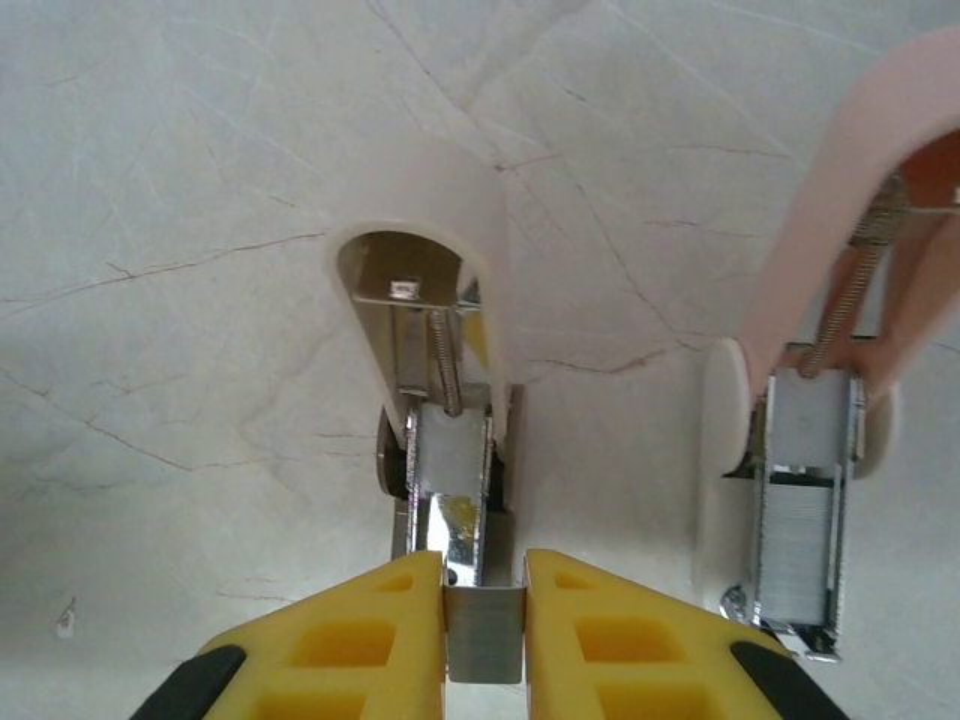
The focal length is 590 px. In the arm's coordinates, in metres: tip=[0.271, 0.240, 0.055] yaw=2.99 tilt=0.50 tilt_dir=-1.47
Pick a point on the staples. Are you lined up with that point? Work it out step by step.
Staples: at (485, 645)
Where the gripper would land: (482, 584)
Gap right in the picture ≈ 0.001 m
Gap up in the picture ≈ -0.010 m
Picture right, in the arm's axes = (cos(yaw), sin(yaw)) = (cos(2.99), sin(2.99)) = (-0.989, 0.151)
Picture up, in the arm's axes = (-sin(yaw), cos(yaw)) = (-0.151, -0.989)
Move = gap right × picture right + gap up × picture up = 0.001 × (-0.989, 0.151) + (-0.010) × (-0.151, -0.989) = (0.001, 0.010) m
Goal = tip + move = (0.271, 0.240) + (0.001, 0.010) = (0.272, 0.250) m
Length of the move = √(0.001² + 0.010²) = 0.010 m
Lined up (within 0.02 m)? 0.010 < 0.02, so yes
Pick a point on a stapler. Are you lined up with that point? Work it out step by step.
Stapler: at (443, 450)
Where the gripper would land: (482, 584)
Gap right in the picture ≈ -0.011 m
Gap up in the picture ≈ 0.019 m
Picture right, in the arm's axes = (cos(yaw), sin(yaw)) = (cos(2.99), sin(2.99)) = (-0.989, 0.151)
Picture up, in the arm's axes = (-sin(yaw), cos(yaw)) = (-0.151, -0.989)
Move = gap right × picture right + gap up × picture up = -0.011 × (-0.989, 0.151) + 0.019 × (-0.151, -0.989) = (0.008, -0.020) m
Goal = tip + move = (0.271, 0.240) + (0.008, -0.020) = (0.279, 0.220) m
Length of the move = √(0.008² + (-0.020)²) = 0.022 m
Lined up (within 0.02 m)? 0.022 ≥ 0.02, so no
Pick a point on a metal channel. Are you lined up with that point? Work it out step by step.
Metal channel: at (795, 525)
Where the gripper would land: (482, 584)
Gap right in the picture ≈ 0.055 m
Gap up in the picture ≈ 0.004 m
Picture right, in the arm's axes = (cos(yaw), sin(yaw)) = (cos(2.99), sin(2.99)) = (-0.989, 0.151)
Picture up, in the arm's axes = (-sin(yaw), cos(yaw)) = (-0.151, -0.989)
Move = gap right × picture right + gap up × picture up = 0.055 × (-0.989, 0.151) + 0.004 × (-0.151, -0.989) = (-0.055, 0.004) m
Goal = tip + move = (0.271, 0.240) + (-0.055, 0.004) = (0.216, 0.244) m
Length of the move = √((-0.055)² + 0.004²) = 0.055 m
Lined up (within 0.02 m)? 0.055 ≥ 0.02, so no
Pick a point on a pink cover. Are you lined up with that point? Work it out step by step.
Pink cover: at (863, 132)
Where the gripper would land: (482, 584)
Gap right in the picture ≈ 0.049 m
Gap up in the picture ≈ 0.061 m
Picture right, in the arm's axes = (cos(yaw), sin(yaw)) = (cos(2.99), sin(2.99)) = (-0.989, 0.151)
Picture up, in the arm's axes = (-sin(yaw), cos(yaw)) = (-0.151, -0.989)
Move = gap right × picture right + gap up × picture up = 0.049 × (-0.989, 0.151) + 0.061 × (-0.151, -0.989) = (-0.058, -0.053) m
Goal = tip + move = (0.271, 0.240) + (-0.058, -0.053) = (0.213, 0.187) m
Length of the move = √((-0.058)² + (-0.053)²) = 0.079 m
Lined up (within 0.02 m)? 0.079 ≥ 0.02, so no
